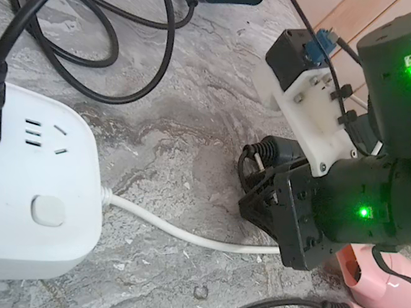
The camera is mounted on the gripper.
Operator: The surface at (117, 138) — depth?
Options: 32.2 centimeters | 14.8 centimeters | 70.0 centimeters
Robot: 32.2 centimeters
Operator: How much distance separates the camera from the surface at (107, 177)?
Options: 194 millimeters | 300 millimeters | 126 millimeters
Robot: 300 millimeters
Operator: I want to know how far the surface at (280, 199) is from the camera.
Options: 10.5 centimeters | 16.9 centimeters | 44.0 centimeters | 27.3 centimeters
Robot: 27.3 centimeters
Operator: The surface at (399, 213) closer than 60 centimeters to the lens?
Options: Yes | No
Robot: Yes
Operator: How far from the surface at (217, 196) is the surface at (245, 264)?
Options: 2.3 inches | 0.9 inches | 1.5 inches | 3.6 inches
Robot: 2.3 inches
